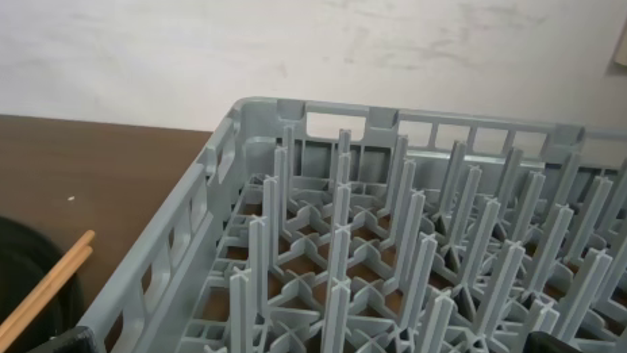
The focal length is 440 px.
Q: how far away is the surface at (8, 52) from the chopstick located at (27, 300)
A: I get 46.8 cm.
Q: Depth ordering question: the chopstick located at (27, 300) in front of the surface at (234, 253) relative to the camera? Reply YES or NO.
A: YES
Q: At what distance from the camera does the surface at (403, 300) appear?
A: The surface at (403, 300) sits about 31.5 cm away.
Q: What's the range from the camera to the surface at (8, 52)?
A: It's about 60.4 cm away.
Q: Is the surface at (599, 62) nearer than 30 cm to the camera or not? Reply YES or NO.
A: NO
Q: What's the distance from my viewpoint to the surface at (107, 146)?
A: About 57.0 cm.
